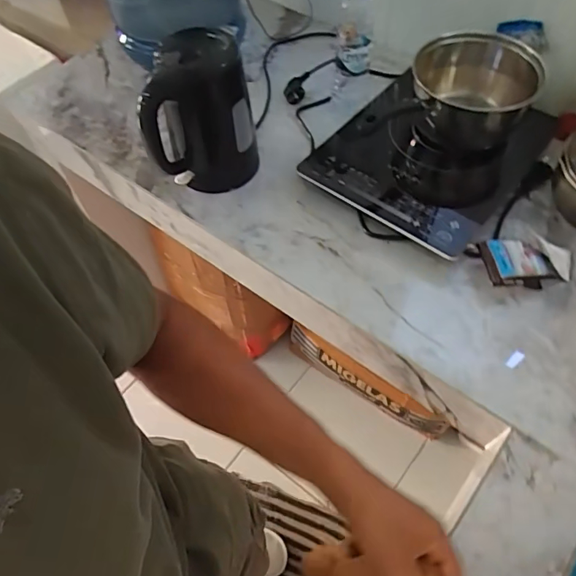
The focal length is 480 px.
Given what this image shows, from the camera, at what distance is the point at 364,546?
1.233ft

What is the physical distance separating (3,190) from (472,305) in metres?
0.60

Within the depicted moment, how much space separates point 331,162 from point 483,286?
0.30 meters

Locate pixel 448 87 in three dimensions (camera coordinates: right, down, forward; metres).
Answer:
(0.270, -0.337, 0.831)

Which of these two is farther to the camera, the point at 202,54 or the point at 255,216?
the point at 255,216

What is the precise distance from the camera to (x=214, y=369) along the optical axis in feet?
1.30

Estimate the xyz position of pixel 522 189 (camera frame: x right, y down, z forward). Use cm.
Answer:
(38.5, -16.0, 79.9)

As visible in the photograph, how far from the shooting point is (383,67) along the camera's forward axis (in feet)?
3.12

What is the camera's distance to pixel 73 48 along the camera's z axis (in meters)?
1.04

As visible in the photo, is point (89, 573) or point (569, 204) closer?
point (89, 573)

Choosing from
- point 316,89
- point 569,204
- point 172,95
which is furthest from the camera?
point 316,89

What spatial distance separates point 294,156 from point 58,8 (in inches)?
24.02

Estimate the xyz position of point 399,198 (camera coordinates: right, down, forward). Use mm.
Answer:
(170, -135, 737)

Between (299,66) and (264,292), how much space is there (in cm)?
46.8

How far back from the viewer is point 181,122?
0.69 m

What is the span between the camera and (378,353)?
2.160 ft

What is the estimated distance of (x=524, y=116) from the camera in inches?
30.82

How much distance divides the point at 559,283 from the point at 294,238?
0.39 m

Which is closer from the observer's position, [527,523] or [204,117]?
[527,523]

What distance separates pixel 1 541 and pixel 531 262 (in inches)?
26.05

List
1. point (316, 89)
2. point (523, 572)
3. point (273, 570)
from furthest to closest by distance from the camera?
point (273, 570) → point (316, 89) → point (523, 572)

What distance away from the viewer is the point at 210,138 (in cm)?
71.9

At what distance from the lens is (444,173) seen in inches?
31.51
